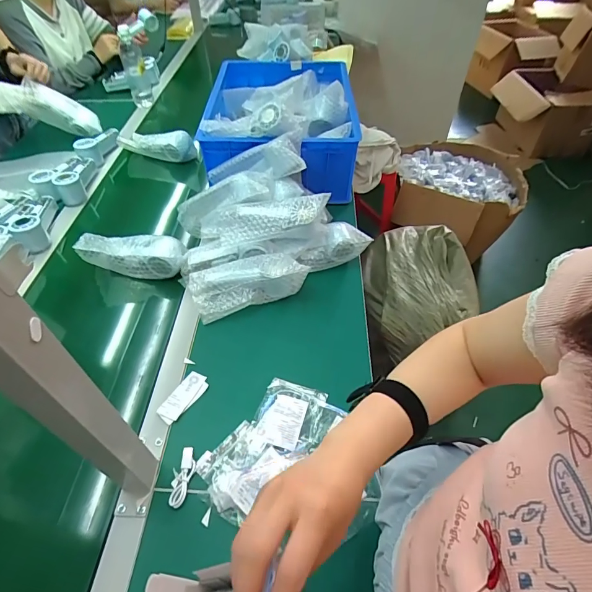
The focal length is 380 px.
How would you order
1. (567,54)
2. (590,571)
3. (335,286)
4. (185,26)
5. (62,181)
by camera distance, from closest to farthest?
(590,571) < (335,286) < (62,181) < (185,26) < (567,54)

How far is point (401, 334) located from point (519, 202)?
0.78m

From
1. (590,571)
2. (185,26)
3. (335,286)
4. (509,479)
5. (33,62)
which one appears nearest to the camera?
(590,571)

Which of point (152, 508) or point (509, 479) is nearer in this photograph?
point (509, 479)

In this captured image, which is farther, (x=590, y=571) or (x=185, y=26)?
(x=185, y=26)

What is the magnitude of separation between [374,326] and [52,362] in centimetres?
105.3

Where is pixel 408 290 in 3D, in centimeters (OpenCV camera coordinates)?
(35.7, -1.7, 121.5)

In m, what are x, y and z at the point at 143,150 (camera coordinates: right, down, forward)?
(-0.406, -0.388, 1.023)

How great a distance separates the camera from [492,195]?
1.54 meters

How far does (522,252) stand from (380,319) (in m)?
0.99

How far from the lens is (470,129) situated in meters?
2.30

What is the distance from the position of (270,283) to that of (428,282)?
76.4 centimetres

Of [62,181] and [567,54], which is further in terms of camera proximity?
[567,54]

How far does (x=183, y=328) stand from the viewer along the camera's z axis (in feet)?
2.24

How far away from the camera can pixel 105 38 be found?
132.0 cm

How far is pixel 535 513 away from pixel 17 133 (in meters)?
1.43

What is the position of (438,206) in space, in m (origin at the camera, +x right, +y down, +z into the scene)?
(0.557, -0.351, 1.498)

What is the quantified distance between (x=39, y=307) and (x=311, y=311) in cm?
61.9

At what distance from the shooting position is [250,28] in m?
1.12

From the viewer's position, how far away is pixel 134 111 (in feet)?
4.03

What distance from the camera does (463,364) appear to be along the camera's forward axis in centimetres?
38.9

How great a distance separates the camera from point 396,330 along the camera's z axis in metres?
1.19

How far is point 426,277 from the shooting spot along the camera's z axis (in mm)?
1273
